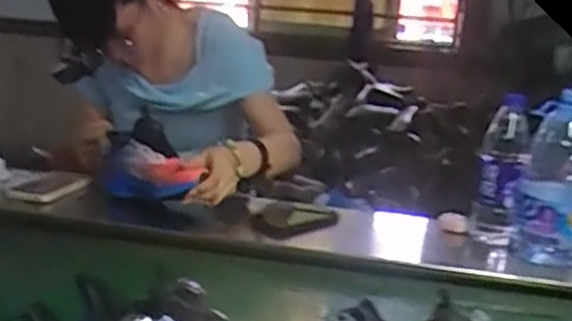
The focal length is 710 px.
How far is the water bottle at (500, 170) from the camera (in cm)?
109.8
